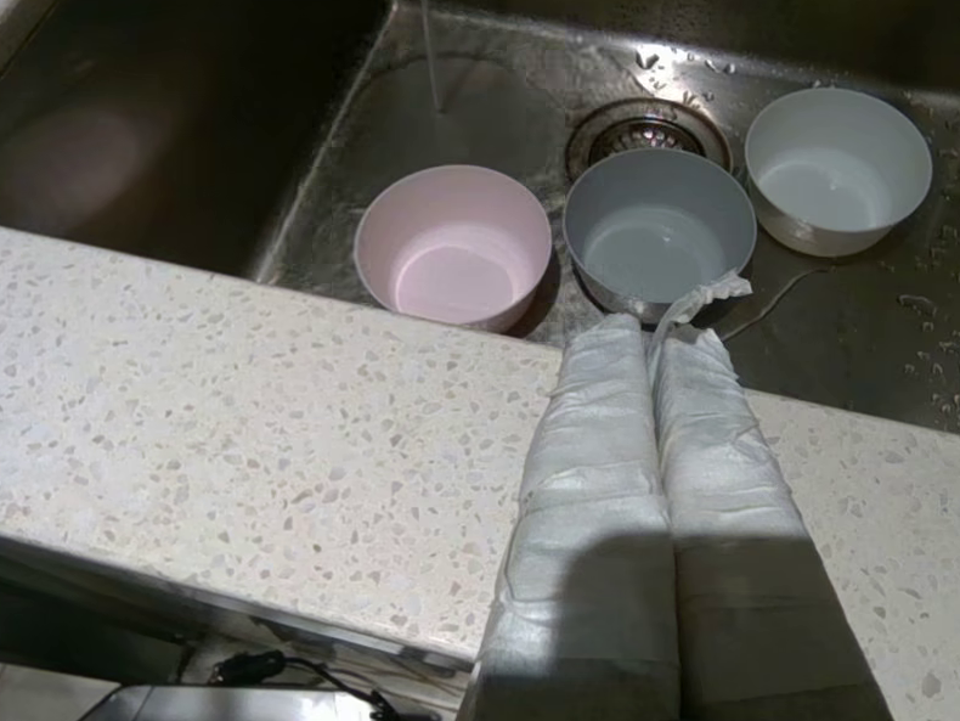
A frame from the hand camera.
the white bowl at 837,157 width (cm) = 11.5
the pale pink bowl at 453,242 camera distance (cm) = 52.9
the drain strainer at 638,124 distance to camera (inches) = 22.9
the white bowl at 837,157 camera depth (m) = 0.540
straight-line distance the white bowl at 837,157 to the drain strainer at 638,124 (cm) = 14.5
